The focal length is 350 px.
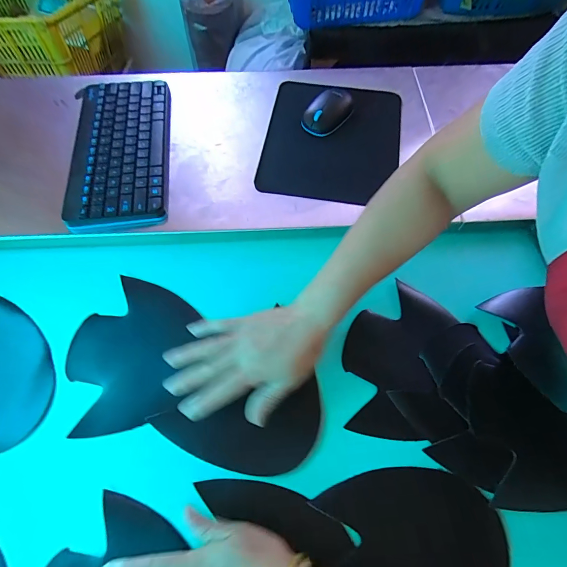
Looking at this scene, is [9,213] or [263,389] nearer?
[263,389]

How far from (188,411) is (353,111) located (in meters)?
0.51

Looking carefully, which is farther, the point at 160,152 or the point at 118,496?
the point at 160,152

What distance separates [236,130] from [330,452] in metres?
0.48

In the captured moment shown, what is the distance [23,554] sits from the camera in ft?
1.14

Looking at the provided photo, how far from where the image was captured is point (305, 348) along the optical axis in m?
0.36

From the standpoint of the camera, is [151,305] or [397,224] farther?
[151,305]

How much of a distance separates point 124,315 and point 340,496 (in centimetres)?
33.6

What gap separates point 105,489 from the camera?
0.36 meters

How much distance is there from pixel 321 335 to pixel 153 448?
227 millimetres

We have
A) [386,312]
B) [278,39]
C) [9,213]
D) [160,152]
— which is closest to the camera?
[386,312]

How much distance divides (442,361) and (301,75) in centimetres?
53.6

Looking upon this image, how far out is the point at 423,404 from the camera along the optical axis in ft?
1.31

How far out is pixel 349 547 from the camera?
34.3 cm

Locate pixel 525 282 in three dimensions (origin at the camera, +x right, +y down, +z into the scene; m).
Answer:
(0.331, -0.002, 0.472)

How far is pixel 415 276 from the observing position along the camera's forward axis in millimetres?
468

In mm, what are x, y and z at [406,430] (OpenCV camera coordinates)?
(138, 166, 389)

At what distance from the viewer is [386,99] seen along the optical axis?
23.35 inches

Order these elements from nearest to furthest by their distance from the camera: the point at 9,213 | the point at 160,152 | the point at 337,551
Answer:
the point at 337,551 → the point at 160,152 → the point at 9,213

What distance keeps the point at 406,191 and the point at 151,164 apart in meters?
0.36

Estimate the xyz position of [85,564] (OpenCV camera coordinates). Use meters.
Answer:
(-0.195, 0.276, 0.340)

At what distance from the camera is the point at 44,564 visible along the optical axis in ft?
1.12

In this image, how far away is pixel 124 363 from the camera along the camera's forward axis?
422 mm
